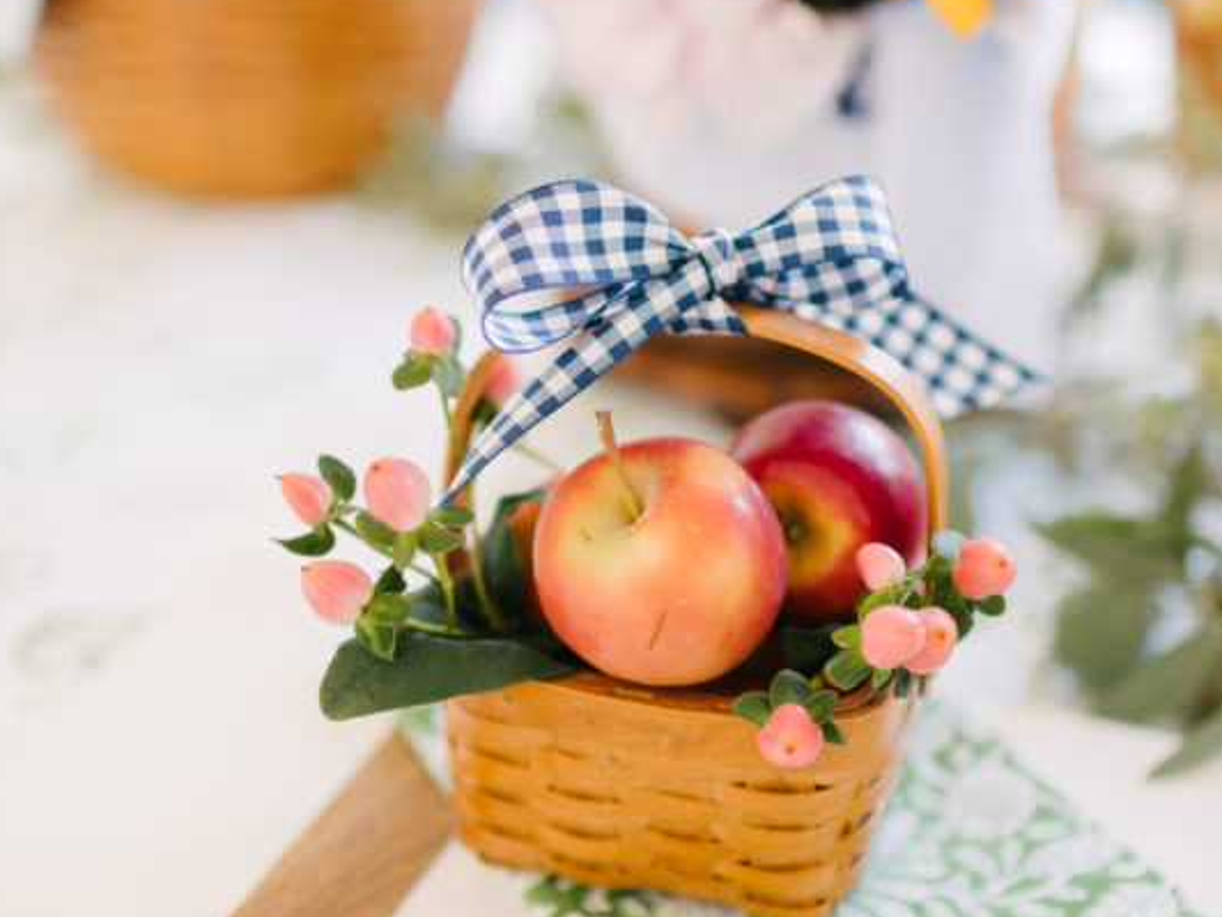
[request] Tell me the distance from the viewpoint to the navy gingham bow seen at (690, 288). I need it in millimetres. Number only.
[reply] 622
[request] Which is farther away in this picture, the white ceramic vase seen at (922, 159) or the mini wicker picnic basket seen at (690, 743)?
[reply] white ceramic vase
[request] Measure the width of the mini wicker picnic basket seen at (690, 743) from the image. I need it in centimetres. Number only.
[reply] 15.6
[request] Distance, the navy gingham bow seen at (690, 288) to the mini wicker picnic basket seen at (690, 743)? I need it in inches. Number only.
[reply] 4.7
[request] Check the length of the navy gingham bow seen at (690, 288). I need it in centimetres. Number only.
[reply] 15.1
